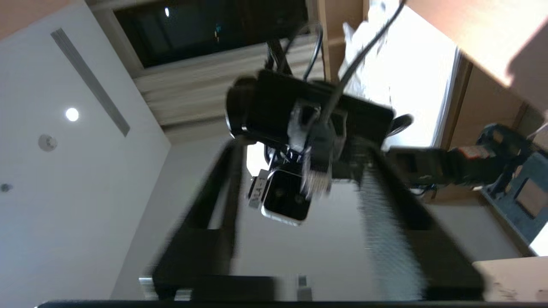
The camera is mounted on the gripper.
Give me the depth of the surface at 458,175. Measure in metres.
~0.581 m
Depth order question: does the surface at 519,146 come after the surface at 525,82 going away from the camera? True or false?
True
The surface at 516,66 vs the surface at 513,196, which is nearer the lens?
The surface at 516,66
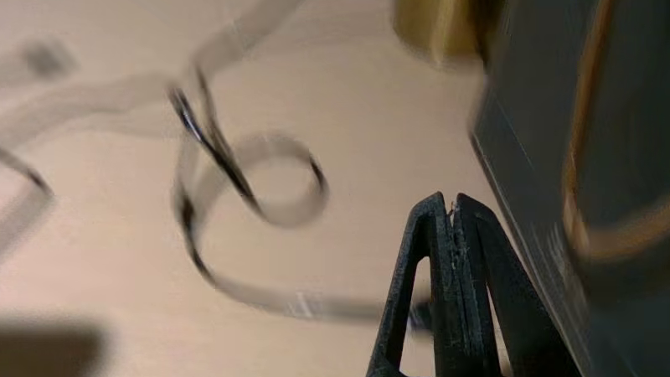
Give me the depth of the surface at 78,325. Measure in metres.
~0.323 m
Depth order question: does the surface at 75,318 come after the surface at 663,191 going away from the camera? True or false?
True
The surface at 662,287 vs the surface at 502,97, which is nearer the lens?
The surface at 662,287
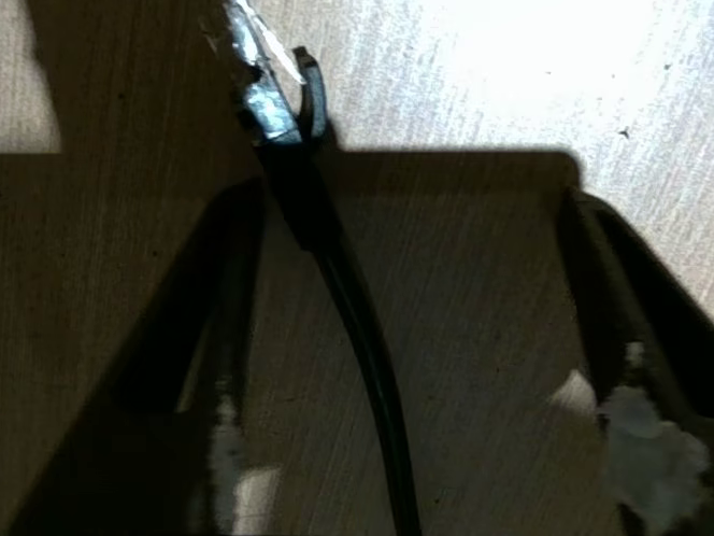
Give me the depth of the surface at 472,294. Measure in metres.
~0.134 m
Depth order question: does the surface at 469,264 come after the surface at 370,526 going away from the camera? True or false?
False
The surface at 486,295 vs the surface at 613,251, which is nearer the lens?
The surface at 613,251
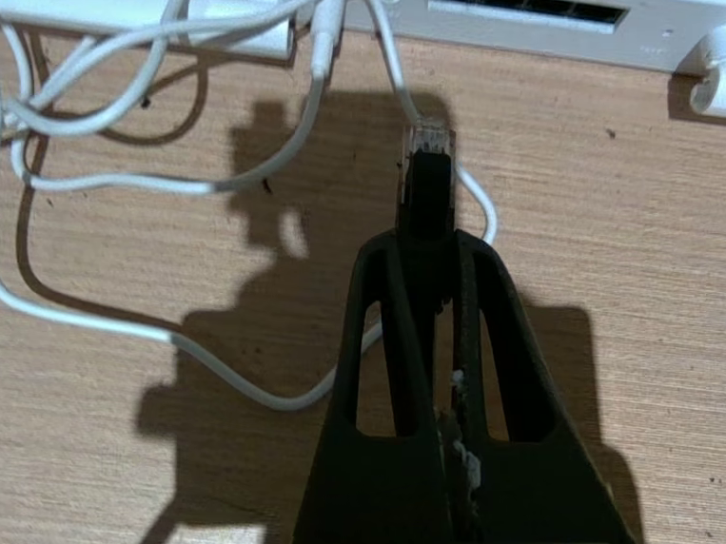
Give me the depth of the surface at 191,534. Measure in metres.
~0.158 m
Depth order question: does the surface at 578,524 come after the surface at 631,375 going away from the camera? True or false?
False
